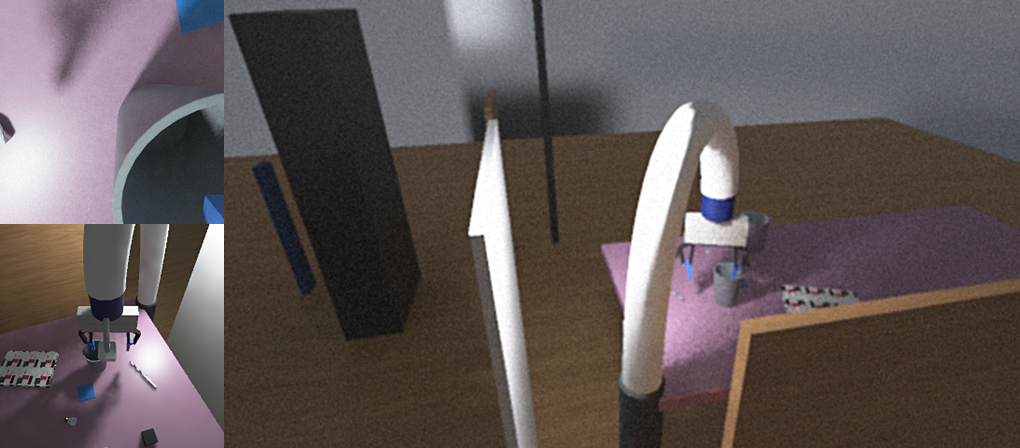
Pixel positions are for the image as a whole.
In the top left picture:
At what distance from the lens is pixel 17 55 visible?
0.147m

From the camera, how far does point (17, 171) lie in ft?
0.553

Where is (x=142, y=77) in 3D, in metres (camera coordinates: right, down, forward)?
(0.021, -0.023, 0.158)

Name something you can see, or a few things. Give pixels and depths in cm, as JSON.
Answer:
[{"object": "cup", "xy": [200, 155], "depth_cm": 14.4}]

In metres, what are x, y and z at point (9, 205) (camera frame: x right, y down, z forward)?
(-0.081, 0.075, 0.176)

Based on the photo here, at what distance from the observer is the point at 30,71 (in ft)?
0.493

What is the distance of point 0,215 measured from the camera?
178 millimetres

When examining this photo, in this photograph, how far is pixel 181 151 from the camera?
0.159 metres

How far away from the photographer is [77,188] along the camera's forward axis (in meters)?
0.176

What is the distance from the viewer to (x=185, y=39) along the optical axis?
15.4 cm

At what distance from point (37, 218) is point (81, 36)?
0.474 ft

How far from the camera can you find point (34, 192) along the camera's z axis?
0.572 ft
